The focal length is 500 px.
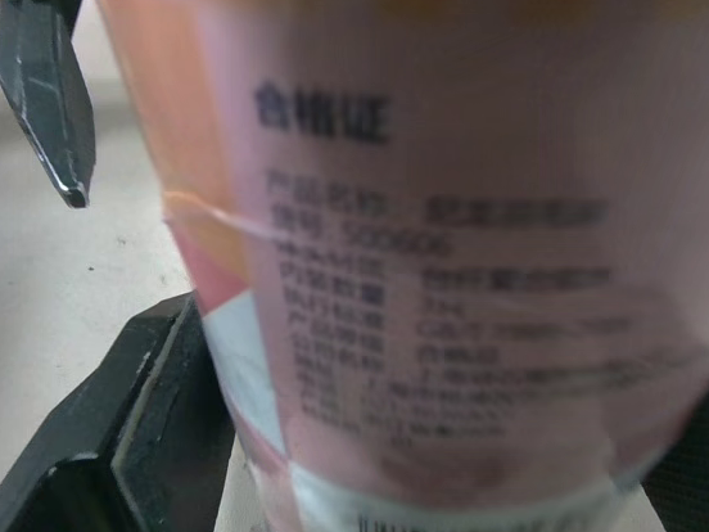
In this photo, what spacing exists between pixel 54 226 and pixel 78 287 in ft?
0.098

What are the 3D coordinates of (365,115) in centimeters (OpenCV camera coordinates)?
(0.1, -1.2, 3.9)

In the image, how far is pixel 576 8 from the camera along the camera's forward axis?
37 millimetres

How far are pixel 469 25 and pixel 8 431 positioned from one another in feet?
0.383

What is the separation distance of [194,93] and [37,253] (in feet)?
0.417

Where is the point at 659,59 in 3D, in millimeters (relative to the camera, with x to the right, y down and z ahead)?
(26, -17, 41)

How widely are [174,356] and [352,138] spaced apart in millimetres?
40

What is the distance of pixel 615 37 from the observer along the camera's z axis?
39 mm

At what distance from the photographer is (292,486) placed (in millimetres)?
61

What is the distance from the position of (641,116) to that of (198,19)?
0.126 ft

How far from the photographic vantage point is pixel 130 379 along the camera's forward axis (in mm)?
62

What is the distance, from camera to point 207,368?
0.069 metres

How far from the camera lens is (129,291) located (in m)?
0.135

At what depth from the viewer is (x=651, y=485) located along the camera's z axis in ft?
0.234

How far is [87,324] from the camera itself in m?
0.126

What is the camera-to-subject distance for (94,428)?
0.057m

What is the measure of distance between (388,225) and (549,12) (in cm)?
2.1

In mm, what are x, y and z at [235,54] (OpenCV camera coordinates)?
(-10, -17, 40)
